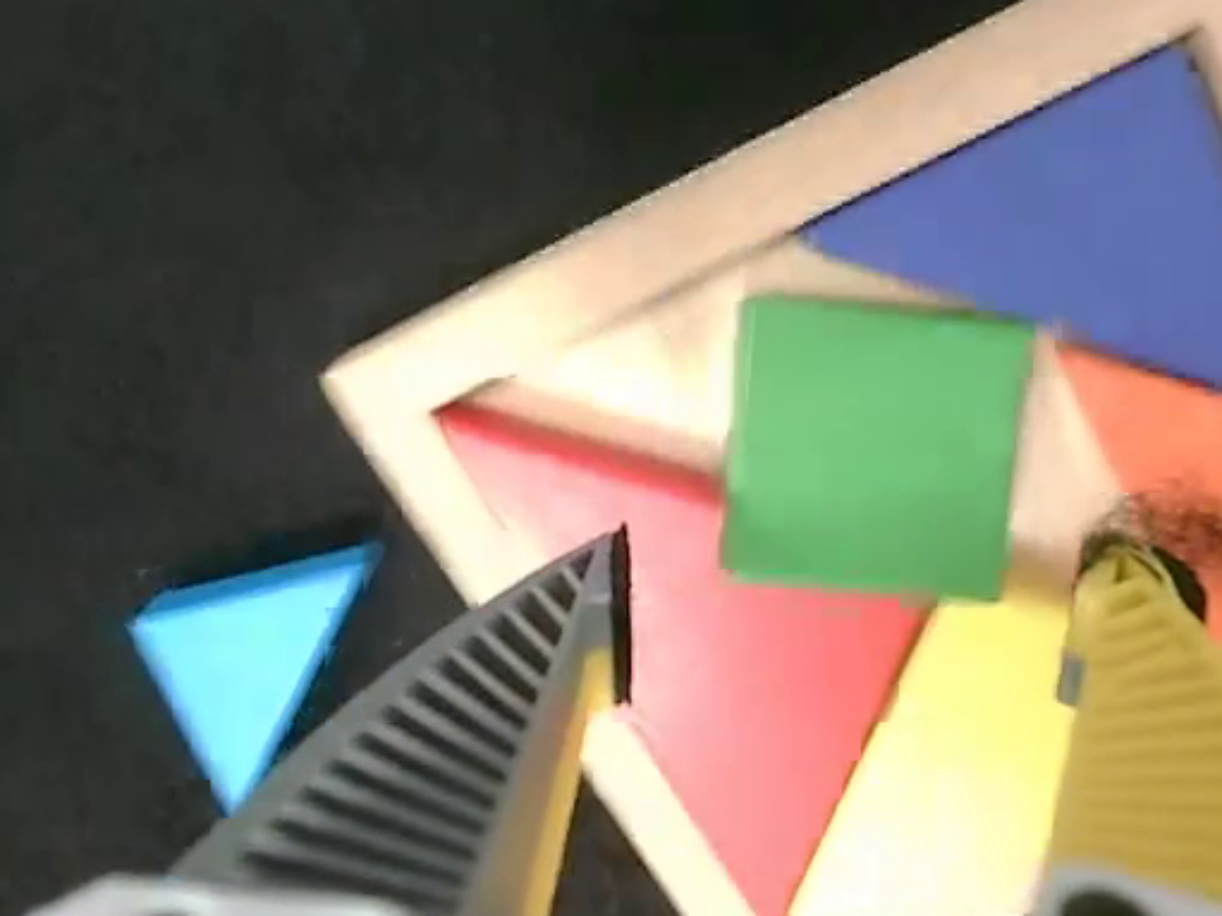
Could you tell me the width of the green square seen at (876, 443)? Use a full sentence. Width-wise, the green square seen at (876, 443) comes in at 0.034 metres.
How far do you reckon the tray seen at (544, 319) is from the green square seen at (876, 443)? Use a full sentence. The real-world distance between the tray seen at (544, 319) and the green square seen at (876, 443) is approximately 0.043 metres.
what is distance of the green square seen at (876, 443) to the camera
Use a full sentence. From the viewpoint of this photo, the green square seen at (876, 443) is 0.132 metres away.
